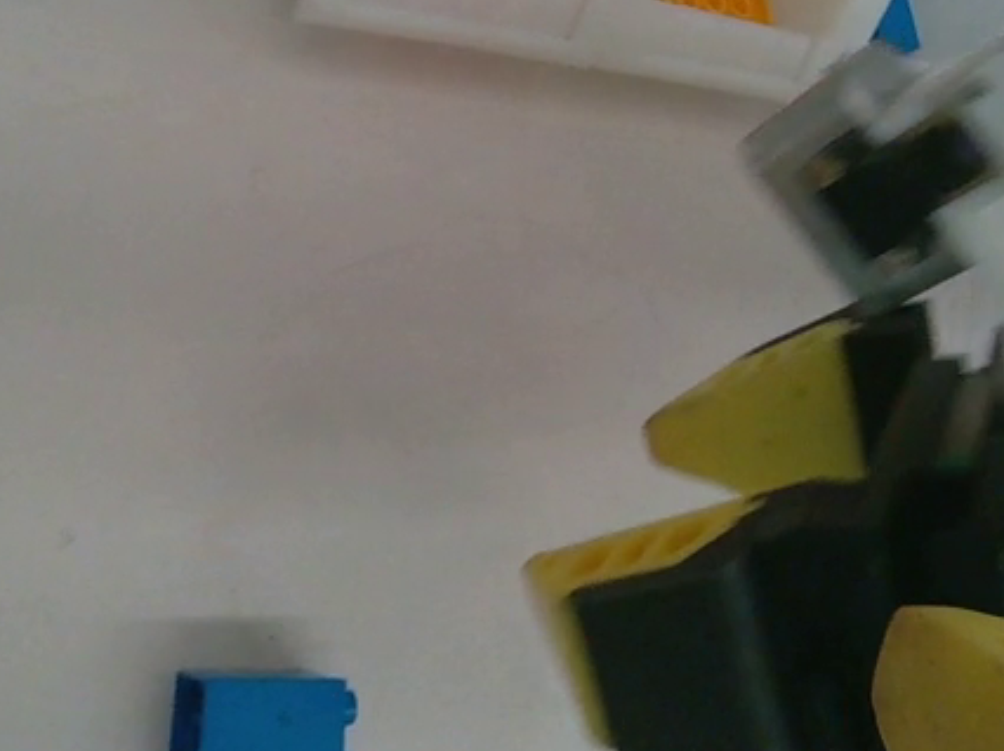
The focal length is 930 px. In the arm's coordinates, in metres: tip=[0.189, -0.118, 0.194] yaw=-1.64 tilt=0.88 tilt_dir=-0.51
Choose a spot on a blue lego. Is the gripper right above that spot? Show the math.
Blue lego: at (258, 738)
Going straight down, the gripper lands at: (100, 641)
Offset right in the picture ≈ 0.035 m
Offset up in the picture ≈ -0.024 m
Picture right, in the arm's axes = (cos(yaw), sin(yaw)) = (cos(-1.64), sin(-1.64)) = (-0.069, -0.998)
Picture up, in the arm's axes = (-sin(yaw), cos(yaw)) = (0.998, -0.069)
Move = offset right × picture right + offset up × picture up = 0.035 × (-0.069, -0.998) + (-0.024) × (0.998, -0.069) = (-0.026, -0.033) m
New position = tip + move = (0.189, -0.118) + (-0.026, -0.033) = (0.163, -0.151) m
Length of the move = √((-0.026)² + (-0.033)²) = 0.042 m
Lined up (within 0.02 m)? 0.042 ≥ 0.02, so no
